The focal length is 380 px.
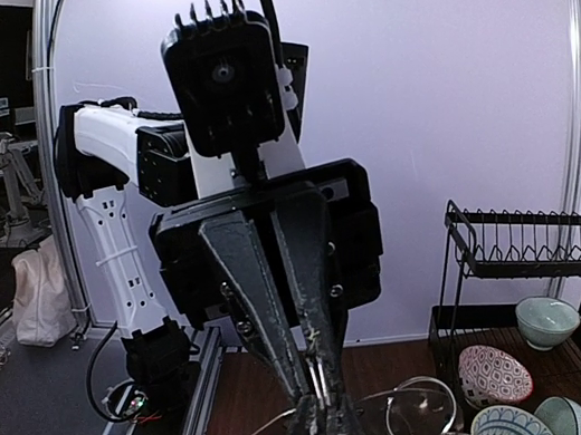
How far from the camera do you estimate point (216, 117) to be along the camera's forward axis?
0.419 ft

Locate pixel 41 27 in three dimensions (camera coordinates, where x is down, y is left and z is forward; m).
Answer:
(-0.338, 0.461, 0.529)

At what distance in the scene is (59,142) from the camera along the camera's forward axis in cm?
40.5

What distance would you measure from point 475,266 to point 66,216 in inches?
27.51

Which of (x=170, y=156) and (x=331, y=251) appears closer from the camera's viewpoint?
(x=331, y=251)

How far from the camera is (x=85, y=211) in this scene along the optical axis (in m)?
0.433

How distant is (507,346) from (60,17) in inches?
39.57

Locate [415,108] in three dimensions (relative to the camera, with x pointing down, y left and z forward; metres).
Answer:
(-0.184, -0.209, 0.599)

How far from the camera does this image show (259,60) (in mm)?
116

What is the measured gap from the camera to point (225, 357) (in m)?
0.641

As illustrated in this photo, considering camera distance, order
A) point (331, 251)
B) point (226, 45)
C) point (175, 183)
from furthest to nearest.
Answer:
1. point (175, 183)
2. point (331, 251)
3. point (226, 45)

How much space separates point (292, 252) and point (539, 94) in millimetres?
694

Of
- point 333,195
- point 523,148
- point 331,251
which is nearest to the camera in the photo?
point 331,251

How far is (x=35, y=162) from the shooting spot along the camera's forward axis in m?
1.095

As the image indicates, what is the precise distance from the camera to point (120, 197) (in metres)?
0.459

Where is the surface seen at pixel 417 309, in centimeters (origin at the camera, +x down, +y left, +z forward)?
(18.3, -24.8, 70.4)

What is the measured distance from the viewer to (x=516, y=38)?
21.70 inches

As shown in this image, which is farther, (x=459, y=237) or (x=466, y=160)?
(x=466, y=160)

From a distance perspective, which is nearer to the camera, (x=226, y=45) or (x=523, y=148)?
(x=226, y=45)

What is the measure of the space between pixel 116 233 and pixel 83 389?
0.311 metres

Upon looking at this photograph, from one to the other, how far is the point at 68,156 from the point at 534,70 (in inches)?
30.29

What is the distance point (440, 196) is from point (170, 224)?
58.9 cm

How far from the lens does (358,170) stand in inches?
6.63
